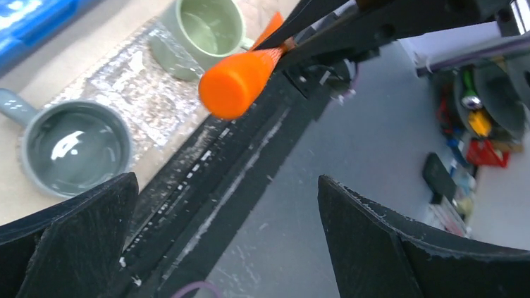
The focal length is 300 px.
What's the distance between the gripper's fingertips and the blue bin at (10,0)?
13.6 in.
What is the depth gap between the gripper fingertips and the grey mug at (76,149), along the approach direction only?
5.1 in.
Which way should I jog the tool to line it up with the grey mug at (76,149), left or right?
Left.
